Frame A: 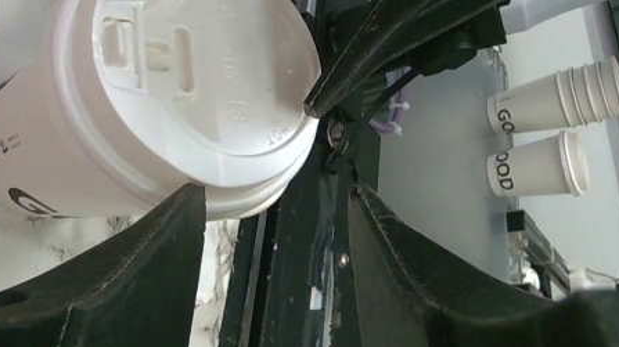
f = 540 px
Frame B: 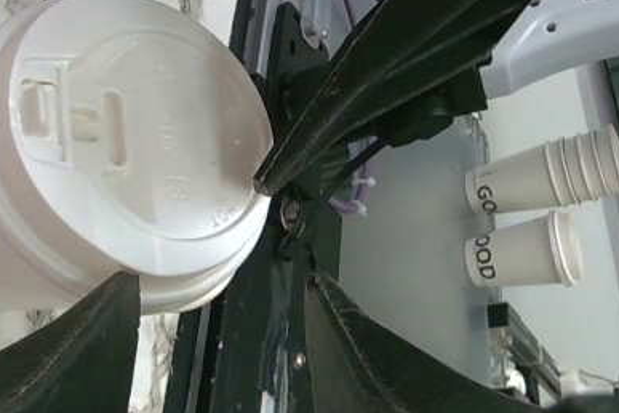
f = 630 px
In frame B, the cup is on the right.
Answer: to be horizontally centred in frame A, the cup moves left.
